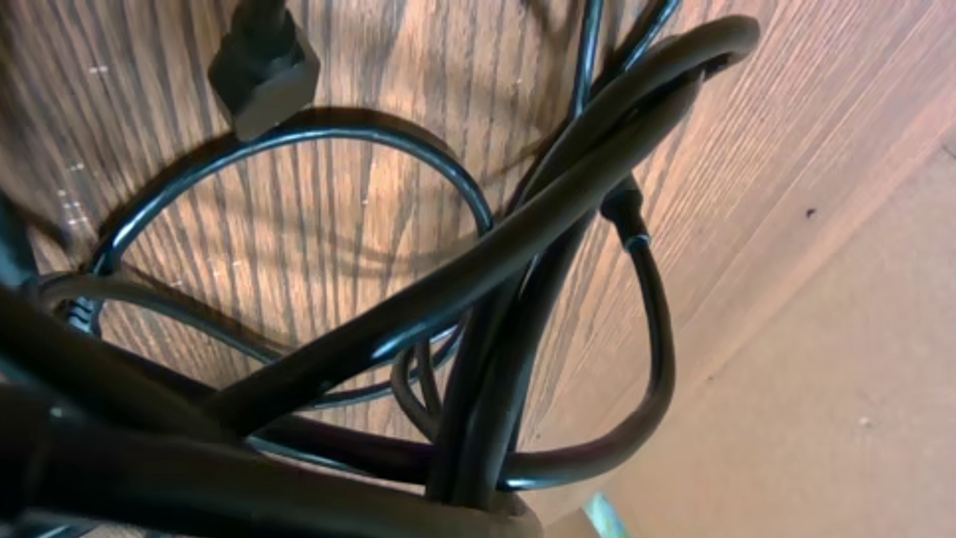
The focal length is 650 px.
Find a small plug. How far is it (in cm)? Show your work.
Location: (264, 70)
Edge pixels: (215, 90), (303, 37)
Size in the image = √((303 − 215)² + (90 − 37)²) = 103 px
Physical size ≈ 1.8 cm
Distance = focal length × physical size ÷ size in the image = 650 × 1.8 ÷ 103 = 11.4 cm
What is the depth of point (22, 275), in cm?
12.6
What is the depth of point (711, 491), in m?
0.732
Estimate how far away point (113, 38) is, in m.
0.103
